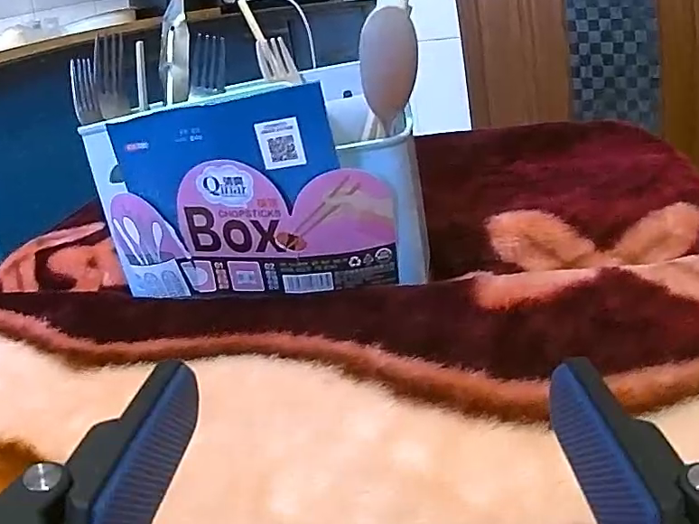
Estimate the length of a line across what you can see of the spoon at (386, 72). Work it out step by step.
Actual size ≈ 2.5 cm
Edges: (361, 72), (416, 72)
Size in the image = 416 - 361 = 55 px
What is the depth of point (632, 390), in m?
0.176
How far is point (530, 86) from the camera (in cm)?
144.2
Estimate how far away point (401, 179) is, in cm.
27.6
